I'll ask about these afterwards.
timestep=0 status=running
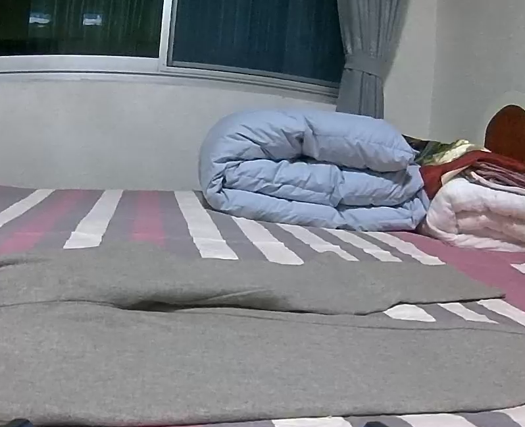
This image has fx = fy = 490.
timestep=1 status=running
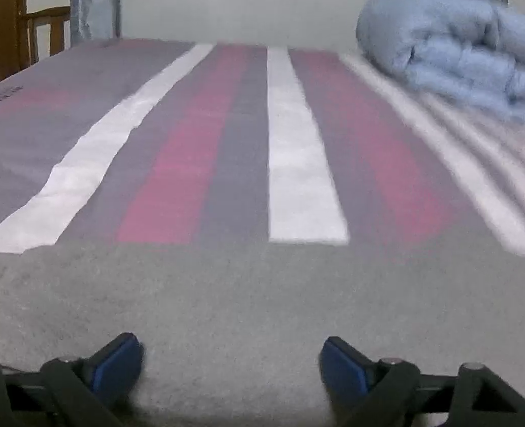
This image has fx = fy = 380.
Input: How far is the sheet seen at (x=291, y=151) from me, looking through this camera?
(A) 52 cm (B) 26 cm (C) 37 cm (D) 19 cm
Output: C
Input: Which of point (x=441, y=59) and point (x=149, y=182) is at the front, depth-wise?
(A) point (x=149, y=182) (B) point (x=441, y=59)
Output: A
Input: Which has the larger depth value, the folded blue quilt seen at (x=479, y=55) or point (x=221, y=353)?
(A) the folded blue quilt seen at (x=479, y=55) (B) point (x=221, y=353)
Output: A
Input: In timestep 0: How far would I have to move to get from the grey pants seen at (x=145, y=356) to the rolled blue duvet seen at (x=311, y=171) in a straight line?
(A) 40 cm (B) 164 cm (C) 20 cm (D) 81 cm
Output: D
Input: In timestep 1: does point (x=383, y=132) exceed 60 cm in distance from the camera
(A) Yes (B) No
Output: B
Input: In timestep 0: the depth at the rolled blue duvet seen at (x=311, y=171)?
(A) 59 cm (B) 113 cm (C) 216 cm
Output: B
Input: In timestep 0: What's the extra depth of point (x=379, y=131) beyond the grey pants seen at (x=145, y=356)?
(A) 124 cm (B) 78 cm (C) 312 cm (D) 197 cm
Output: B
